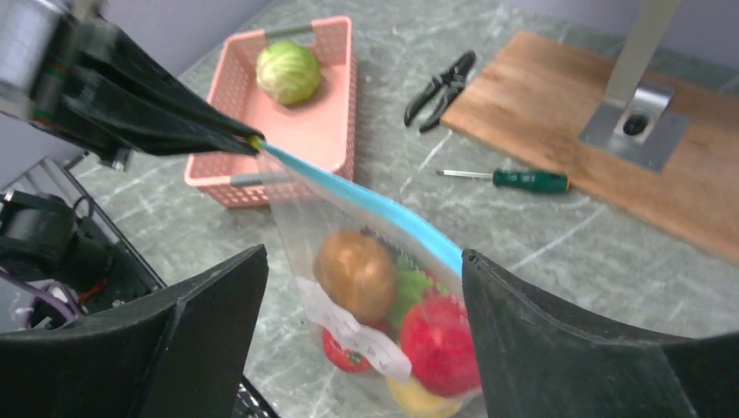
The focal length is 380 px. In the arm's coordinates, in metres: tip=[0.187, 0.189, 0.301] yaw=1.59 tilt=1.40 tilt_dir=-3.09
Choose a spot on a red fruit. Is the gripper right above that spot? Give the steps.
Red fruit: at (437, 346)
Spot straight below the gripper: (407, 334)
Gap right in the picture ≈ 0.022 m
Gap up in the picture ≈ -0.012 m
Picture right, in the arm's axes = (cos(yaw), sin(yaw)) = (cos(1.59), sin(1.59)) = (-0.019, 1.000)
Picture up, in the arm's axes = (-sin(yaw), cos(yaw)) = (-1.000, -0.019)
Move = gap right * picture right + gap up * picture up = 0.022 * (-0.019, 1.000) + (-0.012) * (-1.000, -0.019) = (0.012, 0.022) m
New position = tip + move = (0.187, 0.189) + (0.012, 0.022) = (0.199, 0.211) m
Distance to move = sqrt(0.012^2 + 0.022^2) = 0.025 m
Lined up (within 0.02 m)? 0.025 >= 0.02, so no
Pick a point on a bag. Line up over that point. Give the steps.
Bag: at (376, 265)
Spot straight below the gripper: (407, 334)
Gap right in the picture ≈ -0.020 m
Gap up in the picture ≈ 0.048 m
Picture right, in the arm's axes = (cos(yaw), sin(yaw)) = (cos(1.59), sin(1.59)) = (-0.019, 1.000)
Picture up, in the arm's axes = (-sin(yaw), cos(yaw)) = (-1.000, -0.019)
Move = gap right * picture right + gap up * picture up = -0.020 * (-0.019, 1.000) + 0.048 * (-1.000, -0.019) = (-0.048, -0.021) m
New position = tip + move = (0.187, 0.189) + (-0.048, -0.021) = (0.139, 0.168) m
Distance to move = sqrt((-0.048)^2 + (-0.021)^2) = 0.052 m
Lined up before the move (within 0.02 m)? 0.052 >= 0.02, so no
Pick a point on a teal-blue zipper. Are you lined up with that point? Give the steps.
Teal-blue zipper: at (373, 202)
Spot straight below the gripper: (407, 334)
Gap right in the picture ≈ -0.009 m
Gap up in the picture ≈ 0.061 m
Picture right, in the arm's axes = (cos(yaw), sin(yaw)) = (cos(1.59), sin(1.59)) = (-0.019, 1.000)
Picture up, in the arm's axes = (-sin(yaw), cos(yaw)) = (-1.000, -0.019)
Move = gap right * picture right + gap up * picture up = -0.009 * (-0.019, 1.000) + 0.061 * (-1.000, -0.019) = (-0.061, -0.010) m
New position = tip + move = (0.187, 0.189) + (-0.061, -0.010) = (0.126, 0.179) m
Distance to move = sqrt((-0.061)^2 + (-0.010)^2) = 0.062 m
Lined up (within 0.02 m)? 0.062 >= 0.02, so no
